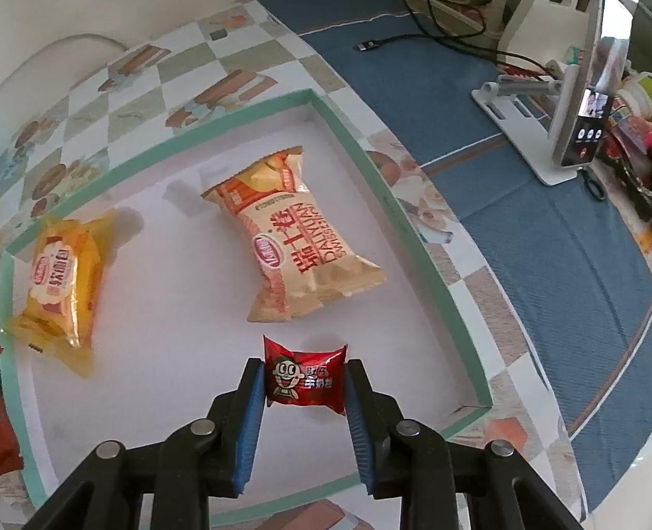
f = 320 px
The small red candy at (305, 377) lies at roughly 11.2 cm from the camera.
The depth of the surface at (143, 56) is 29.6 cm.
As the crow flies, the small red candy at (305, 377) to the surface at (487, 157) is 21.7 cm.
